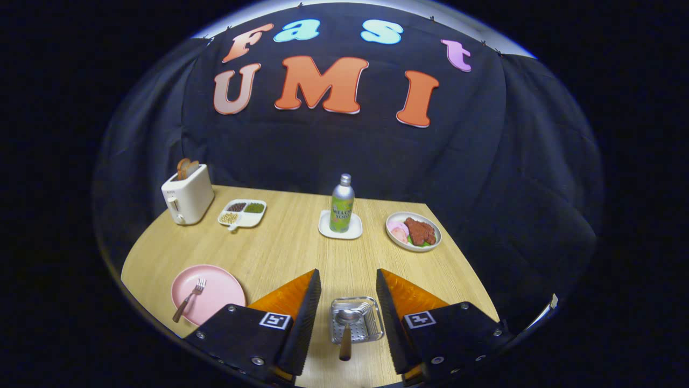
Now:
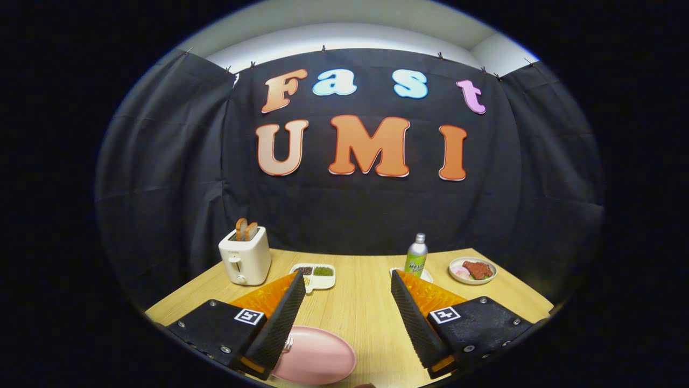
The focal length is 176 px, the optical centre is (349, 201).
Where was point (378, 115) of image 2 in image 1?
[335, 55]
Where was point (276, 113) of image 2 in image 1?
[235, 61]
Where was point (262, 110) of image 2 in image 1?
[223, 60]
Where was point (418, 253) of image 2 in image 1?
[342, 197]
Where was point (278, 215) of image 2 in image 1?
[228, 151]
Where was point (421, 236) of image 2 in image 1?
[346, 177]
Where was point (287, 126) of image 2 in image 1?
[241, 70]
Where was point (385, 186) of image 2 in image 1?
[332, 123]
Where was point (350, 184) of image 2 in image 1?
[295, 119]
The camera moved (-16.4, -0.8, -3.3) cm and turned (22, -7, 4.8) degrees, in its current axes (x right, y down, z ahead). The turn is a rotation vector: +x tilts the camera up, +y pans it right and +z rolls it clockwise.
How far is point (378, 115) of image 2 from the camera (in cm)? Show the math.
Match in image 1: (335, 55)
Lens distortion: too large to triangulate
Depth ~ 70.1 cm
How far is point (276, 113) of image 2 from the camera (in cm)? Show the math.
Match in image 1: (235, 61)
Lens distortion: too large to triangulate
Depth ~ 76.1 cm
